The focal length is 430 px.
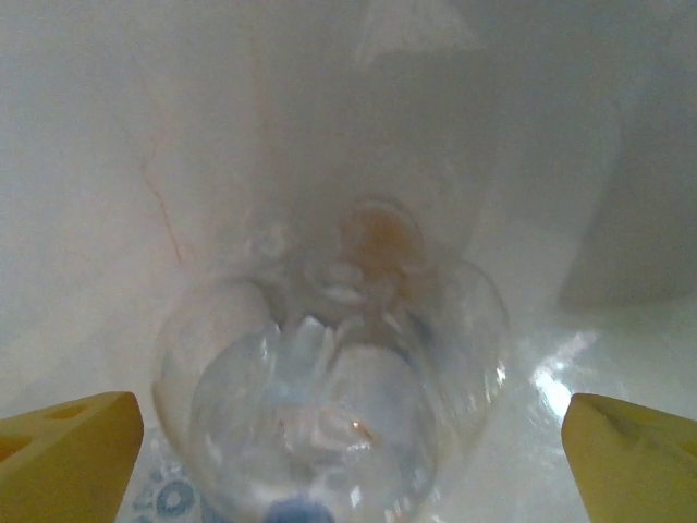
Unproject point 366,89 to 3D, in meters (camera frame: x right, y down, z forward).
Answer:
(0.004, -0.034, 0.085)

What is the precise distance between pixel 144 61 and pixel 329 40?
47mm

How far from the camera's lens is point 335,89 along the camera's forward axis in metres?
0.087

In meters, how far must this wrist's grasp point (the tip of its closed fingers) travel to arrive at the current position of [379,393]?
0.032

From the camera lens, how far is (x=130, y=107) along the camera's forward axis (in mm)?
107

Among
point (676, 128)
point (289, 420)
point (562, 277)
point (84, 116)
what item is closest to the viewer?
point (676, 128)

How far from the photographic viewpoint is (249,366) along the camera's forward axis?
0.452 ft

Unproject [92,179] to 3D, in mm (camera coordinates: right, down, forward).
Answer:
(-76, -25, 127)

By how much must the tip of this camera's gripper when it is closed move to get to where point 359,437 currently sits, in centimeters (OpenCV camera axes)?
(0.3, 2.1, 3.9)

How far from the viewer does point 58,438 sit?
7.0cm

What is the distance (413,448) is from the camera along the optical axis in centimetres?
13.6

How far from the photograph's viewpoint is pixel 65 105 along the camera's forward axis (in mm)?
114

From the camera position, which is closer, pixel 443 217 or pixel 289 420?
pixel 443 217

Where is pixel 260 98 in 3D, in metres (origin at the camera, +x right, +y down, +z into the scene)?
(-0.019, -0.036, 0.094)

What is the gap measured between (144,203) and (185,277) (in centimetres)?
2.7

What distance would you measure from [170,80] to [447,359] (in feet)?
0.322

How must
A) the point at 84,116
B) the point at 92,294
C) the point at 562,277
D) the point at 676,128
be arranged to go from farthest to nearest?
the point at 92,294
the point at 84,116
the point at 562,277
the point at 676,128

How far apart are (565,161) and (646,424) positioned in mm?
49

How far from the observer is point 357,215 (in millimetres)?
102

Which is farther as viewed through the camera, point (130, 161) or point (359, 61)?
point (130, 161)

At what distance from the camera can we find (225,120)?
0.100 meters

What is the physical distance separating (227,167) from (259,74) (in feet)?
0.085

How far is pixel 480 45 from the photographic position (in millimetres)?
74

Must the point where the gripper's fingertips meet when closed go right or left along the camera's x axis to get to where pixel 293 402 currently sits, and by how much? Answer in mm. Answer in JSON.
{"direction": "left", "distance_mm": 18}

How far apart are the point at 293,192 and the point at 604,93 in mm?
67

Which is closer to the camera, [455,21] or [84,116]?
[455,21]

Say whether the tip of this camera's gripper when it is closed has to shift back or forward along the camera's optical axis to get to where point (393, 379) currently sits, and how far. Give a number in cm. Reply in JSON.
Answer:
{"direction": "forward", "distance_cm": 2.8}
